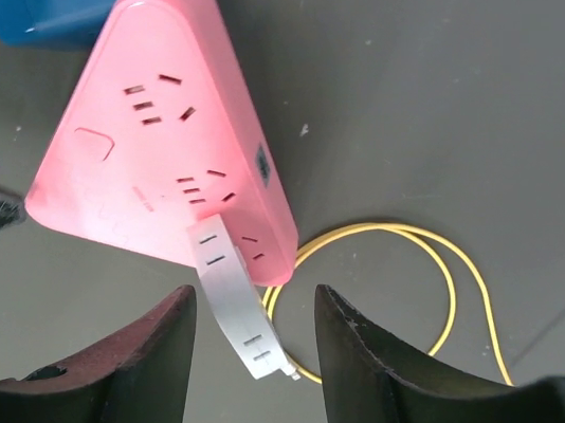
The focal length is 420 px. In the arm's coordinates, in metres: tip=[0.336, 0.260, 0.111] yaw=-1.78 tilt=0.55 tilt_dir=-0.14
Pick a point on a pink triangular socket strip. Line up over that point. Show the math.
Pink triangular socket strip: pixel (158, 149)
Where the gripper would land: (256, 281)
Offset right in the picture ≈ -0.039 m
Offset up in the picture ≈ 0.048 m
Picture right, in the arm's axes = (cos(yaw), sin(yaw)) = (cos(-1.78), sin(-1.78)) = (-0.208, -0.978)
Picture up, in the arm's axes = (-sin(yaw), cos(yaw)) = (0.978, -0.208)
Move = offset right × picture right + offset up × picture up = -0.039 × (-0.208, -0.978) + 0.048 × (0.978, -0.208) = (0.055, 0.028) m
Goal = tip + move = (0.336, 0.260) + (0.055, 0.028) = (0.391, 0.288) m
Distance to move = √(0.055² + 0.028²) = 0.062 m
Already lined up (within 0.02 m)? 0.062 ≥ 0.02, so no
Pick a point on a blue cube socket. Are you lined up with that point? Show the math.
Blue cube socket: pixel (50, 14)
Where the gripper would land: (256, 281)
Offset right in the picture ≈ -0.079 m
Offset up in the picture ≈ 0.096 m
Picture right, in the arm's axes = (cos(yaw), sin(yaw)) = (cos(-1.78), sin(-1.78)) = (-0.208, -0.978)
Picture up, in the arm's axes = (-sin(yaw), cos(yaw)) = (0.978, -0.208)
Move = offset right × picture right + offset up × picture up = -0.079 × (-0.208, -0.978) + 0.096 × (0.978, -0.208) = (0.110, 0.057) m
Goal = tip + move = (0.336, 0.260) + (0.110, 0.057) = (0.446, 0.317) m
Distance to move = √(0.110² + 0.057²) = 0.124 m
Lined up (within 0.02 m)? 0.124 ≥ 0.02, so no
